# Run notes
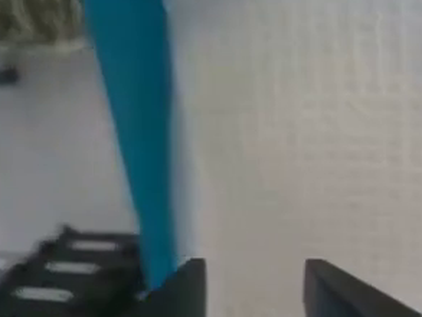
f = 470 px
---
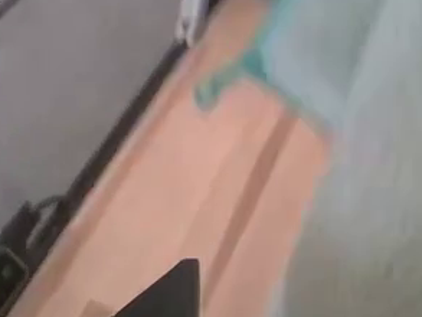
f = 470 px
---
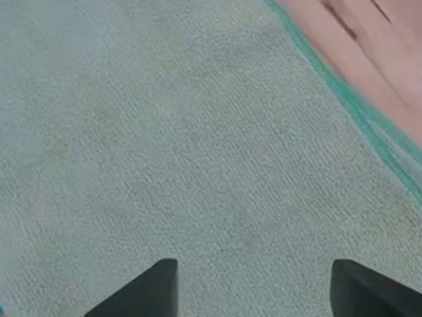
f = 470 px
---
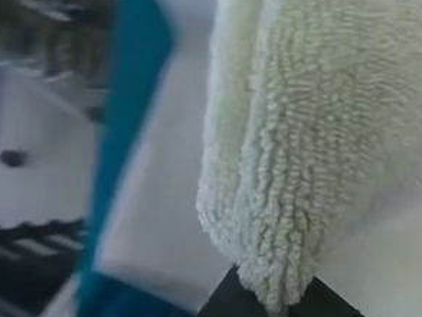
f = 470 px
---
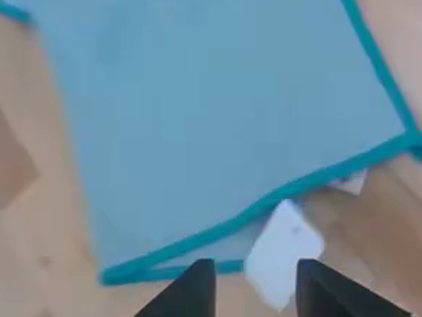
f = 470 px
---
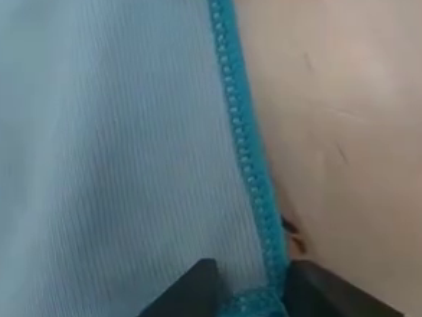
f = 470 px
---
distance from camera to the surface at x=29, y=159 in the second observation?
62.1 inches.
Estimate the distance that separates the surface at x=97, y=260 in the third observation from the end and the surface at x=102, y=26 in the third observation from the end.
39.6 inches.
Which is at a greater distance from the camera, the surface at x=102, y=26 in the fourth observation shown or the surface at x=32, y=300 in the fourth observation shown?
The surface at x=102, y=26 in the fourth observation shown.
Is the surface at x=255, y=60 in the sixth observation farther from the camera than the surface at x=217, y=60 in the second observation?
No.
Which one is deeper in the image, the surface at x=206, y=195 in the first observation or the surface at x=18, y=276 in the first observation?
The surface at x=18, y=276 in the first observation.
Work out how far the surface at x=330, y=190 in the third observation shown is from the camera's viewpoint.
9.0 inches.
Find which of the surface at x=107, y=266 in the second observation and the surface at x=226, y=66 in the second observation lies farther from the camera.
The surface at x=226, y=66 in the second observation.
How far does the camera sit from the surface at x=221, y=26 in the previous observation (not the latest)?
10.6 inches.
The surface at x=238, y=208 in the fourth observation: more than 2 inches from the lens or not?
Yes.
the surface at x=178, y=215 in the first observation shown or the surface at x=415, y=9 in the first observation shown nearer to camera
The surface at x=415, y=9 in the first observation shown.
